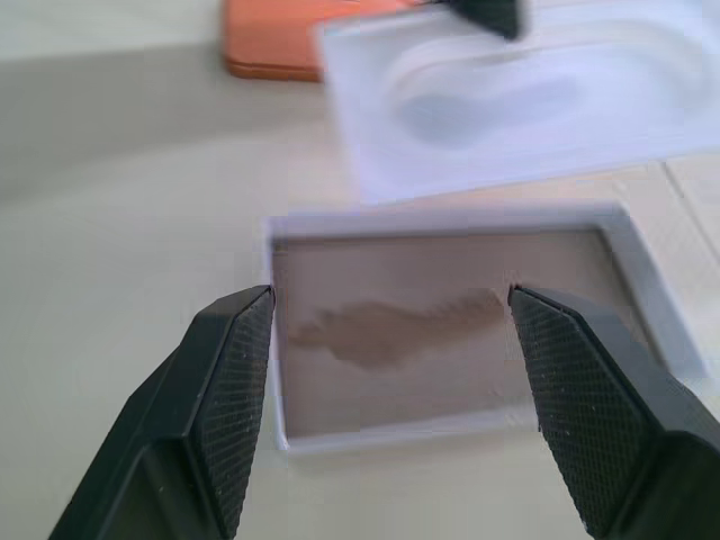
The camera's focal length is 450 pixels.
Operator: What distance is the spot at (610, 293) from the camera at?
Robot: 223 millimetres
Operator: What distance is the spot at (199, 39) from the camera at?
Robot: 267 millimetres
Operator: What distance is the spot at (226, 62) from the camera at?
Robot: 251 millimetres
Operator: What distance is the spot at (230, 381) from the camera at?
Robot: 69 millimetres
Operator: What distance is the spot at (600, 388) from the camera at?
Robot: 66 millimetres
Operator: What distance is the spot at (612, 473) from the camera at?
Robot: 63 millimetres
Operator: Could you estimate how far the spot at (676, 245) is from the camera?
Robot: 250 millimetres
